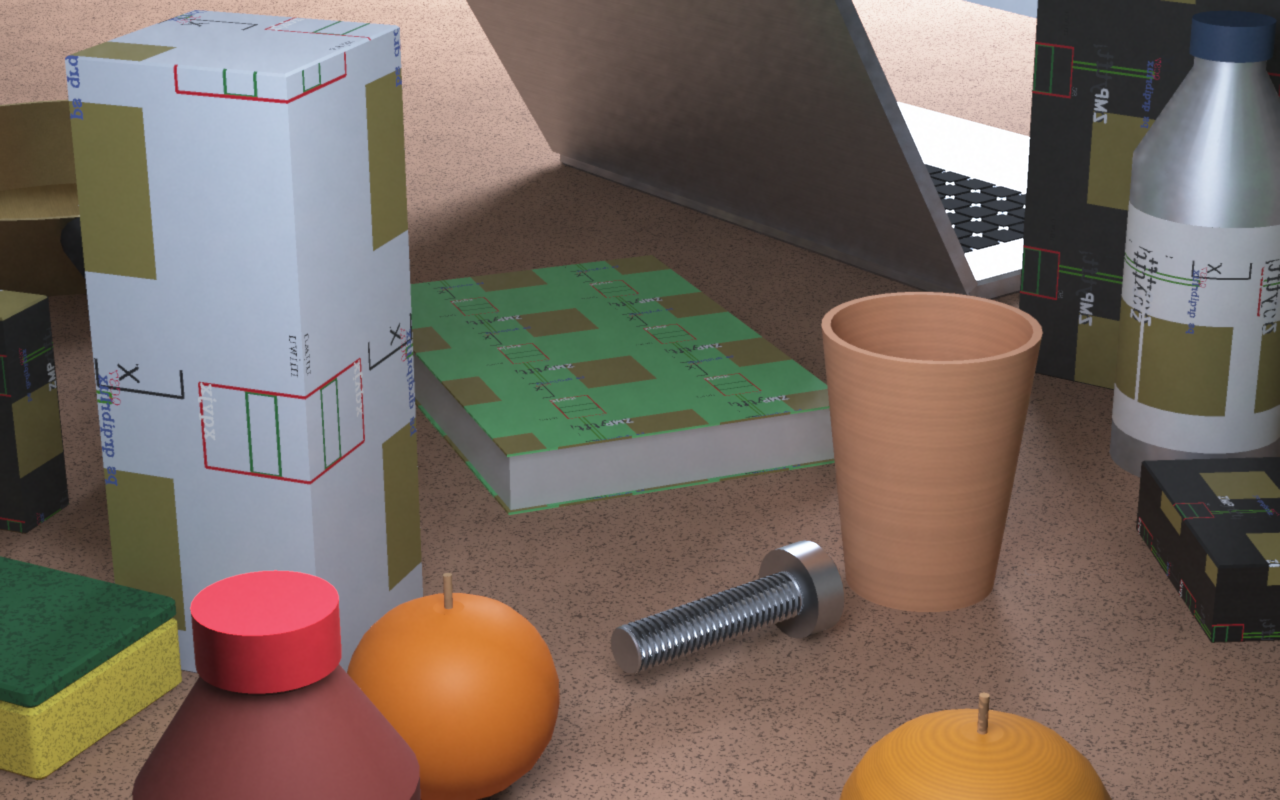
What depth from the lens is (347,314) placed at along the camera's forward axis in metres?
0.689

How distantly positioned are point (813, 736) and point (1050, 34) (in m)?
0.368

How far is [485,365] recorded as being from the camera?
3.008ft

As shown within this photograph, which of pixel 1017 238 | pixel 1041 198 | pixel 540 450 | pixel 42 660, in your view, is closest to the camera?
pixel 42 660

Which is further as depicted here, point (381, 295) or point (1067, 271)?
point (1067, 271)

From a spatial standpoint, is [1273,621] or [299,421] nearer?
[299,421]

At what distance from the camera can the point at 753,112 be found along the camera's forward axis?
3.543 feet

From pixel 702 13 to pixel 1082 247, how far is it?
0.219m

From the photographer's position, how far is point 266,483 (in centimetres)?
68.5

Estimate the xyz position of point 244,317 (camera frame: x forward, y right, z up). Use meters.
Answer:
(0.668, -0.117, 0.024)

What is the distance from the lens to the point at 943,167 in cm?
124.7

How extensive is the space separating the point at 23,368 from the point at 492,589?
0.189 m

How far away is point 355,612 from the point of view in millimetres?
720

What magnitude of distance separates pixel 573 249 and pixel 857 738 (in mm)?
508

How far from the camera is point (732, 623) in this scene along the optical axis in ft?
2.354

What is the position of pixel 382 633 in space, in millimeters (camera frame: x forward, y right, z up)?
(634, -72, -66)

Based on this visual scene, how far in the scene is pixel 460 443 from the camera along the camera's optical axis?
89.2 cm
